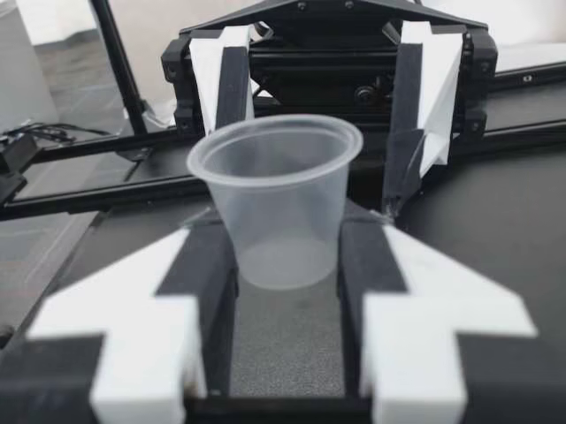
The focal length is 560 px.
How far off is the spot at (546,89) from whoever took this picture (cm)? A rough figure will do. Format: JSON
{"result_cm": 71}

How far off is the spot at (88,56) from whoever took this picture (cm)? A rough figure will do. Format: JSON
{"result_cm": 431}

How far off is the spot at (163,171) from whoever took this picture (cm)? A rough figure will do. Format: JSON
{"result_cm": 74}

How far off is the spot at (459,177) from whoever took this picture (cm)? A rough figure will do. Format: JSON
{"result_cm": 57}

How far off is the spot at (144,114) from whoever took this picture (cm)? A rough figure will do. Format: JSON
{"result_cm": 84}

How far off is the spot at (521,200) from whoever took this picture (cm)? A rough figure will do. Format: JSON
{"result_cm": 51}

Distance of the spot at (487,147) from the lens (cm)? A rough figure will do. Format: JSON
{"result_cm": 60}

